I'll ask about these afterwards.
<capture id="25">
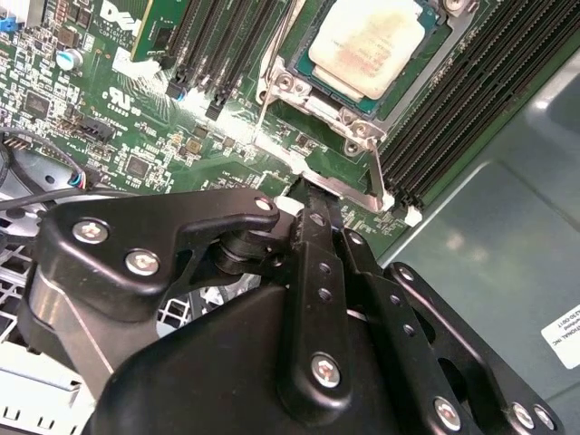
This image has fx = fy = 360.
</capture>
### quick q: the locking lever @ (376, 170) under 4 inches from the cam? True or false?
False.

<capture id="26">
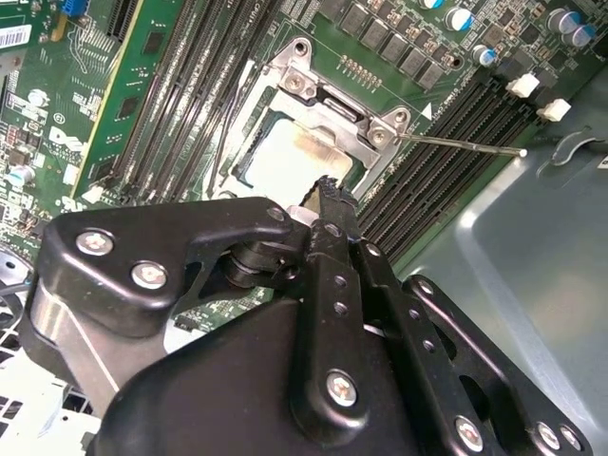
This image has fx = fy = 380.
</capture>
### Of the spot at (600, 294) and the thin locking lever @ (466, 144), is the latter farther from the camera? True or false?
True.

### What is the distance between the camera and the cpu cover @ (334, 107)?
Looks like 6.8 inches.

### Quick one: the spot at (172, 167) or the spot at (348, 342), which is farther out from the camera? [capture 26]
The spot at (172, 167) sits farther back.

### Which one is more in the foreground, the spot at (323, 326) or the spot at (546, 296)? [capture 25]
The spot at (323, 326), it seems.

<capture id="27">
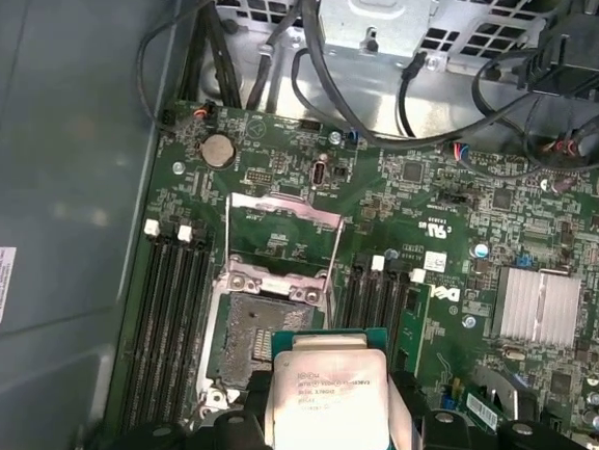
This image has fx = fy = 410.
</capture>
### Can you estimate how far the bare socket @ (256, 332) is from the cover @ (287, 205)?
It's about 3.1 inches.

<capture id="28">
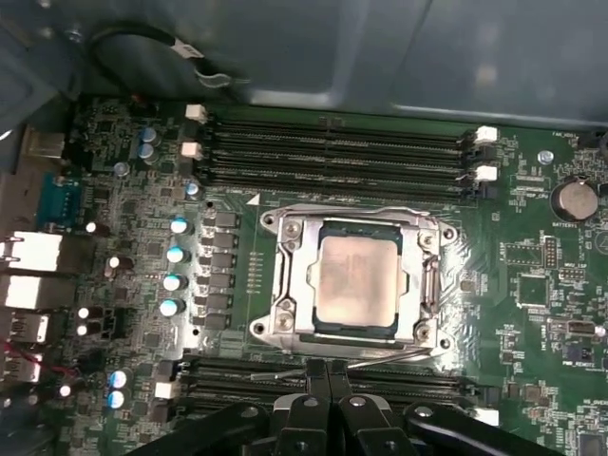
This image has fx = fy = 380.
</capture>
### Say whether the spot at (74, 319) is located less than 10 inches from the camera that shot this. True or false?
True.

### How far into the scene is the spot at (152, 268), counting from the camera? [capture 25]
I'd estimate 2.7 inches.

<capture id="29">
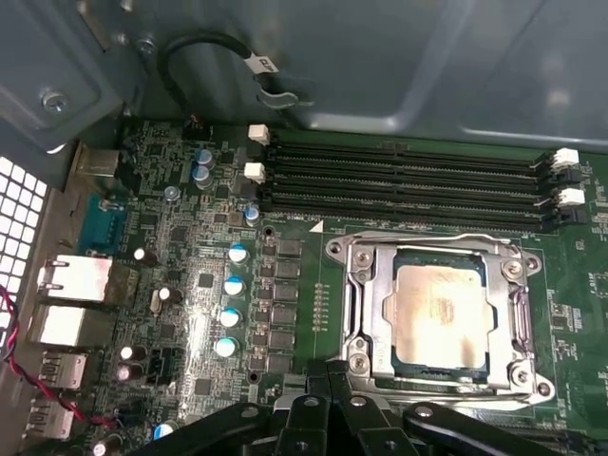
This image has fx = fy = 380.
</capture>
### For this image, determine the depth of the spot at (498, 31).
5.2 inches.

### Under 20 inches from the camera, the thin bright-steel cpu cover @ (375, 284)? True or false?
True.

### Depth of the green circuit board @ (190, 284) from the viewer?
I'd say 6.8 inches.

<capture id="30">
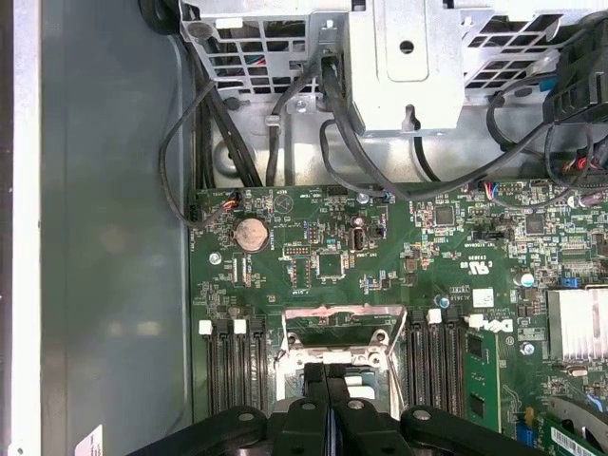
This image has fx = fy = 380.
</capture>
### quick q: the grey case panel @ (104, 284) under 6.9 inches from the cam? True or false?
True.

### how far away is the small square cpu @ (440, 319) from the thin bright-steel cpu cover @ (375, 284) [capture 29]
About 1.2 inches, straight-line.

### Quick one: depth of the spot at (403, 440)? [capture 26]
The spot at (403, 440) sits about 2.6 inches away.

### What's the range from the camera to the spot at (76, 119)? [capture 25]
Around 7.6 inches.

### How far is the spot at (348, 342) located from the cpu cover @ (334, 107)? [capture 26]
Best guess: 4.9 inches.

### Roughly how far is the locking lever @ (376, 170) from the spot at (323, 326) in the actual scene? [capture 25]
5.5 inches or so.

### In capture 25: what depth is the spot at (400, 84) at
Depth: 7.1 inches.

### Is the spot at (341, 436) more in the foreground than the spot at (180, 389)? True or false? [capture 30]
True.

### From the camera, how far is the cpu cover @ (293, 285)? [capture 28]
Depth: 7.4 inches.

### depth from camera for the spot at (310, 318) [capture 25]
I'd estimate 2.9 inches.

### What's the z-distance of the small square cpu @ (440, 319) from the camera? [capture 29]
6.4 inches from the camera.

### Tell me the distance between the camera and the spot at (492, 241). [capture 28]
7.8 inches from the camera.

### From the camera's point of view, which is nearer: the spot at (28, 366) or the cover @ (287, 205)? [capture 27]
The spot at (28, 366), by the look of it.

